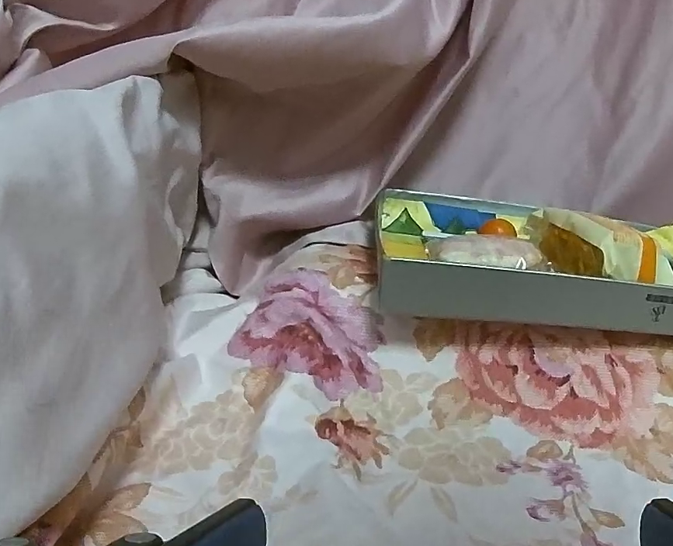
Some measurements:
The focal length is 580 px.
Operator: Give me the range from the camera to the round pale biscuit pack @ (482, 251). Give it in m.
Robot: 0.366 meters
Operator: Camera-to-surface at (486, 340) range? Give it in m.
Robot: 0.384 meters
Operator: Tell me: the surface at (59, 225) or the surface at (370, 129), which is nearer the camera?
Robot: The surface at (59, 225)
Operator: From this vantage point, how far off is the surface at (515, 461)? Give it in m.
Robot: 0.322 meters
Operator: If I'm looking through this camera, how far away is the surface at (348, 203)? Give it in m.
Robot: 0.564 meters
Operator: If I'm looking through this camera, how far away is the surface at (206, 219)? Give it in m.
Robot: 0.502 meters
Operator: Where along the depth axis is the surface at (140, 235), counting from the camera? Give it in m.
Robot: 0.319 meters
